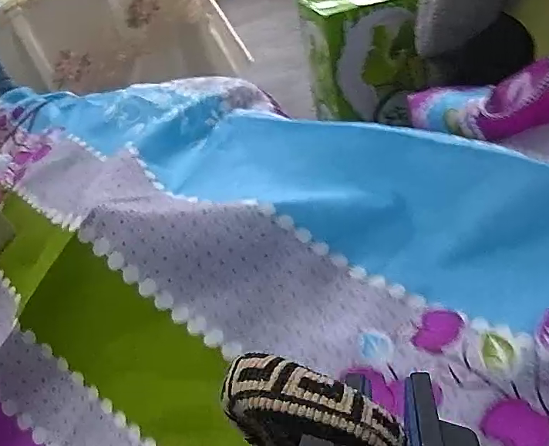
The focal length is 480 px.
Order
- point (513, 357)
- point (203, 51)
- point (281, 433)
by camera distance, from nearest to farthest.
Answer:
1. point (281, 433)
2. point (513, 357)
3. point (203, 51)

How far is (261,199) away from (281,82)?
113.0 centimetres

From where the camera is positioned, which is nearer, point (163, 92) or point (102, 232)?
point (102, 232)

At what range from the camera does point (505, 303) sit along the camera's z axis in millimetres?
149

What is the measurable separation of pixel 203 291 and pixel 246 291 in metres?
0.017

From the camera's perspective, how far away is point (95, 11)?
60.0cm

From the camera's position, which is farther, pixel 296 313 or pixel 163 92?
pixel 163 92

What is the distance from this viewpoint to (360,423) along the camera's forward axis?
8.1 centimetres

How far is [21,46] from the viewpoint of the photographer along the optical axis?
1.694 feet

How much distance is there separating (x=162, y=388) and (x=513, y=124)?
0.317 m

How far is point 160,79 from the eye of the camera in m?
0.737

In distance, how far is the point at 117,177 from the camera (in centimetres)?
22.5

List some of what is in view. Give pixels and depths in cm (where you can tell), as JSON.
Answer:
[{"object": "black-and-beige woven bracelet", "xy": [301, 407]}, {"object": "green carton", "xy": [362, 44], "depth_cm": 62.0}]

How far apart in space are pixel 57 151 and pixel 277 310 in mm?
243

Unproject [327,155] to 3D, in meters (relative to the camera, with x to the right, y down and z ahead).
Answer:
(0.024, -0.031, 0.214)

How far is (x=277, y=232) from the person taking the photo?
0.189 metres

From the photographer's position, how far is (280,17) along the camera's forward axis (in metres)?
1.653

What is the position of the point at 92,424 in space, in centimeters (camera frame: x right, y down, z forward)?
(-7.5, 7.5, 16.4)
